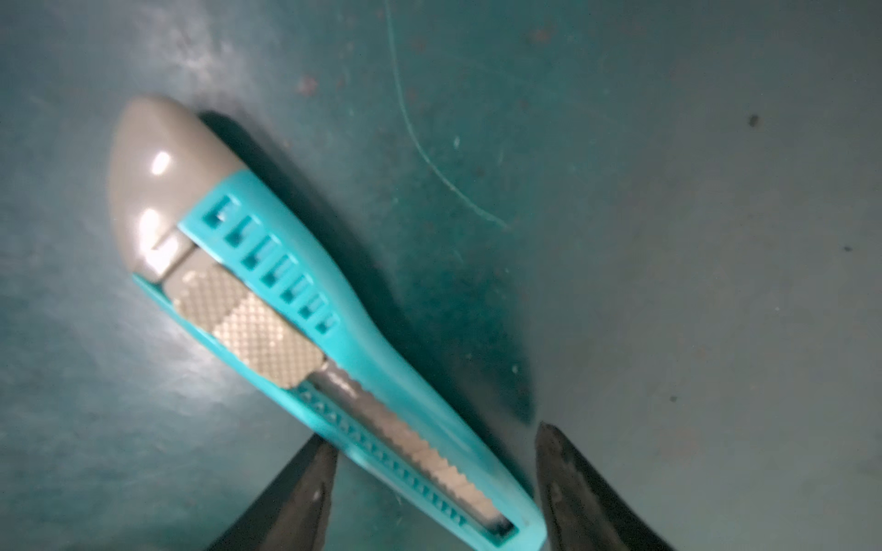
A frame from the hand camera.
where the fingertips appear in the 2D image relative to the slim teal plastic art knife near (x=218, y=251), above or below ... below
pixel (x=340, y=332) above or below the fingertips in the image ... above
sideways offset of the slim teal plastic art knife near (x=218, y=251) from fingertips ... 45 millimeters to the left
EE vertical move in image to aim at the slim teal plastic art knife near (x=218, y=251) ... up
